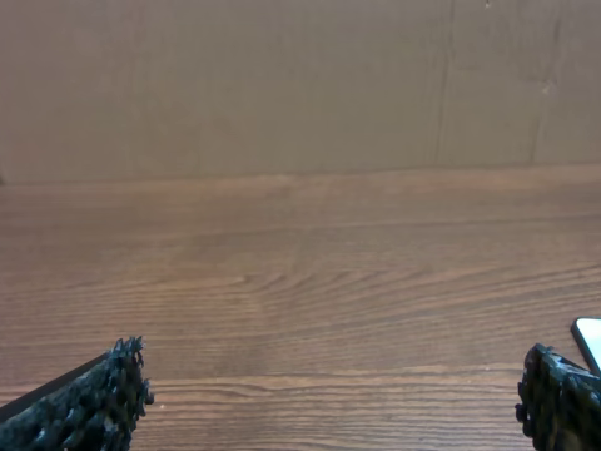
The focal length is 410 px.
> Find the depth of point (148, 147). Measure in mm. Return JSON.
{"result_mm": 617}
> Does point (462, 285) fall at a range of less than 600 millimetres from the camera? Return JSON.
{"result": true}
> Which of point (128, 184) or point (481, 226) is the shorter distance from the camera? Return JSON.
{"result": "point (481, 226)"}
